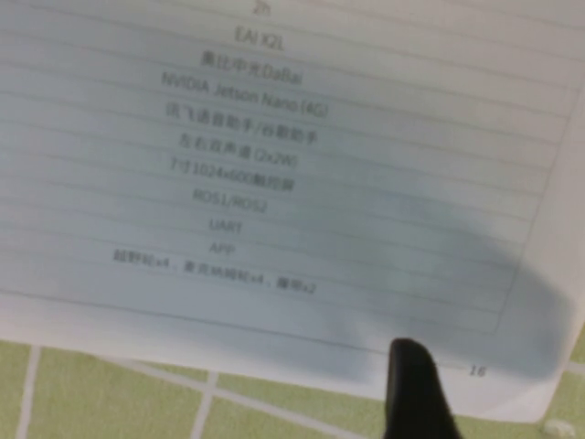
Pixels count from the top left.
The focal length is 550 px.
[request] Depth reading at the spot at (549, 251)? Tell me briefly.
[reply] The spot at (549, 251) is at a depth of 125 millimetres.
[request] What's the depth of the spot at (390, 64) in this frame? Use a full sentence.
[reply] From the lens, the spot at (390, 64) is about 113 millimetres away.
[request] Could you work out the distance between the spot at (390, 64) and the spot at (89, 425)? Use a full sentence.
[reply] The actual distance between the spot at (390, 64) and the spot at (89, 425) is close to 119 millimetres.
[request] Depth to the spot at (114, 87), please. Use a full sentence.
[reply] The distance from the camera to the spot at (114, 87) is 112 millimetres.
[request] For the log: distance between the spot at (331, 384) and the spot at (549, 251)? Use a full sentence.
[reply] A string stretched from the spot at (331, 384) to the spot at (549, 251) would measure 59 millimetres.
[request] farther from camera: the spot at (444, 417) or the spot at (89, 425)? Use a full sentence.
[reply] In terms of distance to the camera, between the spot at (444, 417) and the spot at (89, 425) the larger belongs to the spot at (89, 425).
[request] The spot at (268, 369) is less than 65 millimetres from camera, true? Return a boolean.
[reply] false
